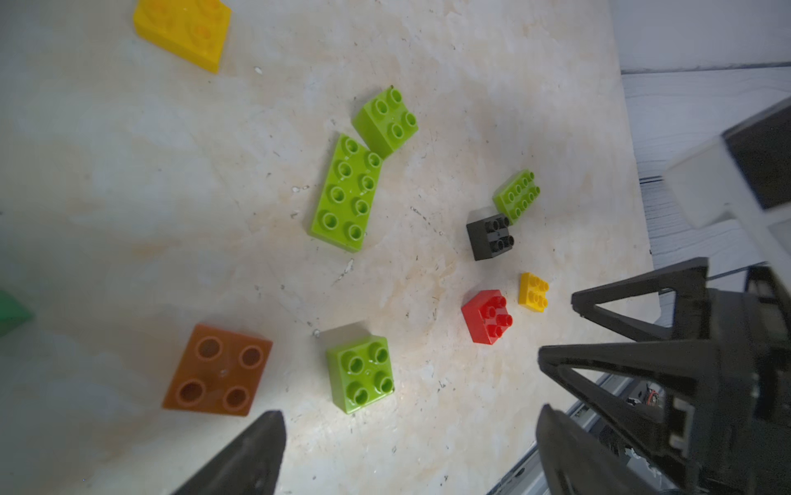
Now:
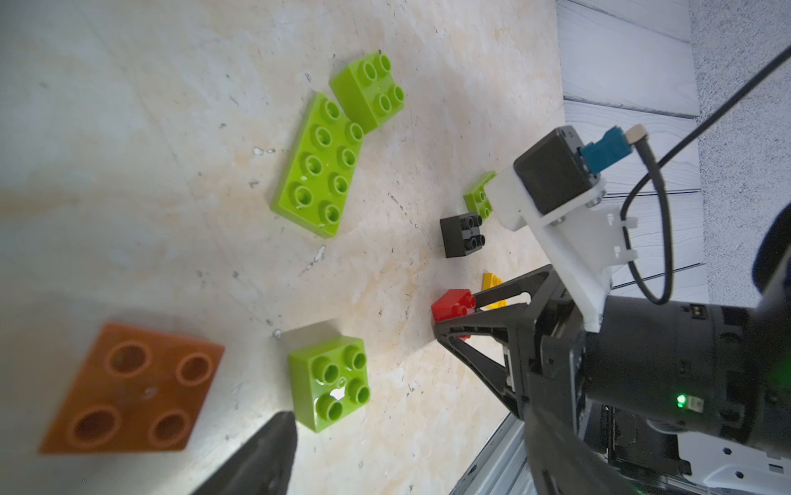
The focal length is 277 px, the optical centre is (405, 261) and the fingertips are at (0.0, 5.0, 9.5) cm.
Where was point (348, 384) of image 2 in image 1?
[373, 375]
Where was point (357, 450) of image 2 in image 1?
[390, 436]
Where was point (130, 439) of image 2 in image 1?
[212, 404]
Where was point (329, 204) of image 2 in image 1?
[352, 224]
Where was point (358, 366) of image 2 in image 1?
[381, 360]
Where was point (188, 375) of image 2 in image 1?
[246, 361]
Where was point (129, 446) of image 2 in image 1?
[212, 409]
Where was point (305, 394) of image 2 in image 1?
[338, 382]
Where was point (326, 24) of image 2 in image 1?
[347, 73]
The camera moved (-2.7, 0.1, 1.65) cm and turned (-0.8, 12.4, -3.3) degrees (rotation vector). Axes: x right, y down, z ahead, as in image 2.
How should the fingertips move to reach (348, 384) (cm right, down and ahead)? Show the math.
Same point in image 1: (373, 375)
Lens distortion: small
With the camera's turn undone = (373, 375) rotated by (0.8, -12.4, 3.3) degrees = (303, 372)
Parallax in x = 303 - 348 = -45 px
Pixels from centre = 303 - 405 = -102 px
Depth = (focal length × move right - pixels from centre × move ahead) / parallax = (277 × (-2.7) - (-102) × 1.65) / (-45) = (-747.9 - (-168.3)) / (-45) = -579.6 / (-45) = 12.9 cm
Right of the camera ≈ -2.7 cm
Down from the camera ≈ 5.3 cm
Offset = (right, down, depth) - fingertips = (-2.7, 5.3, 12.9) - (0.0, 5.0, 9.5) = (-2.7, 0.3, 3.4) cm
Would the fingertips close on that exact spot? no
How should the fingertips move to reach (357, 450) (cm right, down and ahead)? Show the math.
Same point in image 1: (390, 436)
Lens distortion: small
With the camera's turn undone = (390, 436) rotated by (0.8, -12.4, 3.3) degrees = (318, 435)
Parallax in x = 318 - 357 = -39 px
Pixels from centre = 318 - 405 = -87 px
Depth = (focal length × move right - pixels from centre × move ahead) / parallax = (277 × (-2.7) - (-87) × 1.65) / (-39) = (-747.9 - (-143.55)) / (-39) = -604.35 / (-39) = 15.5 cm
Right of the camera ≈ -2.7 cm
Down from the camera ≈ 9.8 cm
Offset = (right, down, depth) - fingertips = (-2.7, 9.8, 15.5) - (0.0, 5.0, 9.5) = (-2.7, 4.8, 6.0) cm
Would the fingertips close on that exact spot? no
